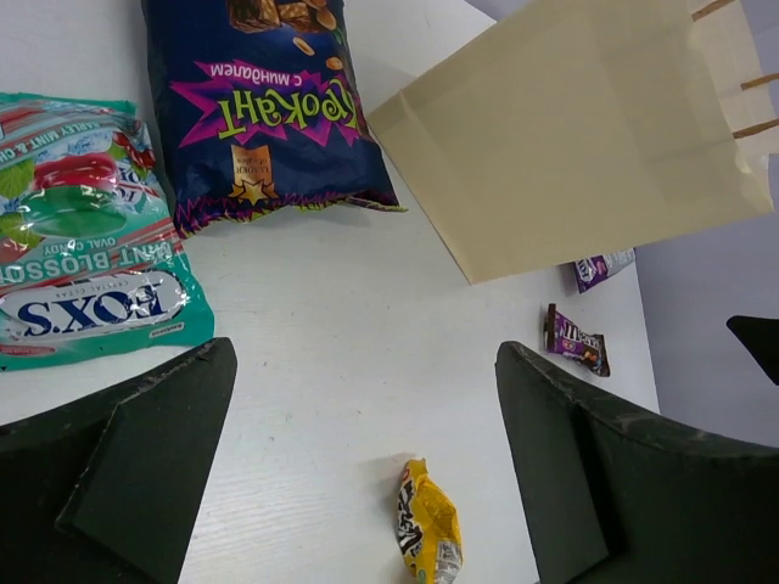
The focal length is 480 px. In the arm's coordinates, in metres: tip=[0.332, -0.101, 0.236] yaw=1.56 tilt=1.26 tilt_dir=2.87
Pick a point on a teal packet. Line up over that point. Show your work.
Teal packet: at (99, 282)
Going straight down, the gripper lands at: (162, 393)
Offset right in the image ≈ -0.051 m
Offset up in the image ≈ 0.059 m
Image right, in the arm's axes = (cos(yaw), sin(yaw)) = (cos(1.56), sin(1.56)) = (0.011, 1.000)
Image up, in the arm's axes = (-sin(yaw), cos(yaw)) = (-1.000, 0.011)
Move = offset right × image right + offset up × image up = -0.051 × (0.011, 1.000) + 0.059 × (-1.000, 0.011) = (-0.060, -0.050) m
Goal = tip + move = (0.332, -0.101) + (-0.060, -0.050) = (0.272, -0.151) m
Distance to move = √((-0.060)² + (-0.050)²) = 0.078 m
Lined up before the move (within 0.02 m)? 0.078 ≥ 0.02, so no
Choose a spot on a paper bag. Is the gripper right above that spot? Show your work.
Paper bag: at (569, 139)
Going straight down, the gripper lands at: (162, 393)
Offset right in the image ≈ 0.217 m
Offset up in the image ≈ 0.190 m
Image right, in the arm's axes = (cos(yaw), sin(yaw)) = (cos(1.56), sin(1.56)) = (0.011, 1.000)
Image up, in the arm's axes = (-sin(yaw), cos(yaw)) = (-1.000, 0.011)
Move = offset right × image right + offset up × image up = 0.217 × (0.011, 1.000) + 0.190 × (-1.000, 0.011) = (-0.188, 0.219) m
Goal = tip + move = (0.332, -0.101) + (-0.188, 0.219) = (0.144, 0.118) m
Distance to move = √((-0.188)² + 0.219²) = 0.289 m
Lined up (within 0.02 m)? 0.289 ≥ 0.02, so no
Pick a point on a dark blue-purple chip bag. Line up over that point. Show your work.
Dark blue-purple chip bag: at (263, 128)
Going straight down, the gripper lands at: (162, 393)
Offset right in the image ≈ 0.025 m
Offset up in the image ≈ 0.177 m
Image right, in the arm's axes = (cos(yaw), sin(yaw)) = (cos(1.56), sin(1.56)) = (0.011, 1.000)
Image up, in the arm's axes = (-sin(yaw), cos(yaw)) = (-1.000, 0.011)
Move = offset right × image right + offset up × image up = 0.025 × (0.011, 1.000) + 0.177 × (-1.000, 0.011) = (-0.177, 0.027) m
Goal = tip + move = (0.332, -0.101) + (-0.177, 0.027) = (0.155, -0.074) m
Distance to move = √((-0.177)² + 0.027²) = 0.179 m
Lined up before the move (within 0.02 m)? 0.179 ≥ 0.02, so no
